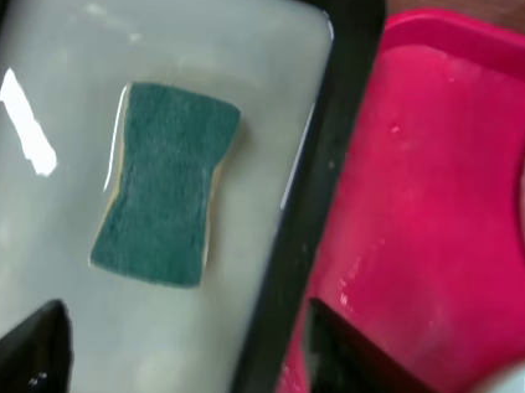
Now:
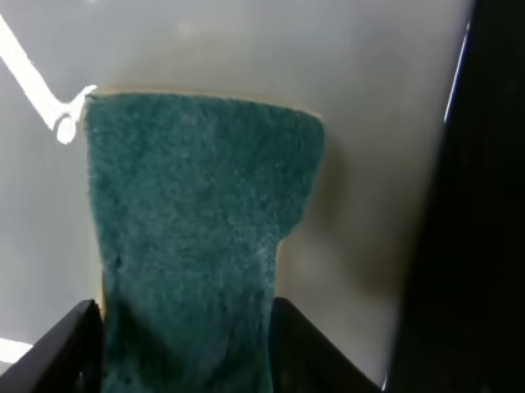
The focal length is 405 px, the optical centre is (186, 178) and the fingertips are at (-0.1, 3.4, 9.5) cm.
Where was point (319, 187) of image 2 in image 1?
[236, 143]
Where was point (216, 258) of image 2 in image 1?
[182, 168]
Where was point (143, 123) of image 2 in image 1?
[157, 98]
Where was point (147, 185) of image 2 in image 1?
[153, 127]
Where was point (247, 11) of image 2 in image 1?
[212, 51]
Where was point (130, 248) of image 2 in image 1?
[138, 161]
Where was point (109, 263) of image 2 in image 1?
[126, 169]
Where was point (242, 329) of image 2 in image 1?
[190, 209]
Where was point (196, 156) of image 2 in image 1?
[179, 116]
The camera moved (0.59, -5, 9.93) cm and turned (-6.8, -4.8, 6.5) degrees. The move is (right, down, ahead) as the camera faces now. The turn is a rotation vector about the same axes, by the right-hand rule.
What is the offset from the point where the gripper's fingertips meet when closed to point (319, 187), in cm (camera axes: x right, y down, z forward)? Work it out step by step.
Same point in image 1: (236, 143)
Lens distortion: small
With the camera's turn undone = (236, 143) rotated by (6.8, 4.8, -6.5) degrees = (265, 85)
Shift in y = 85 - 187 = -102 px
Pixels from centre = 85 - 178 = -93 px
Depth = (focal length * move down - pixels from centre * move ahead) / shift = (405 * (-5) - (-93) * 9.93) / (-102) = (-2025 - (-923.49)) / (-102) = -1101.51 / (-102) = 10.8 cm
Right of the camera = (x - centre x) * depth / focal length = (319 - 186) * 10.8 / 405 = 3.5 cm
Down from the camera = (y - centre y) * depth / focal length = (187 - 178) * 10.8 / 405 = 0.2 cm
Offset = (right, down, depth) - fingertips = (3.5, 0.2, 10.8) - (-0.1, 3.4, 9.5) = (3.6, -3.2, 1.3) cm
Would the fingertips close on that exact spot? no
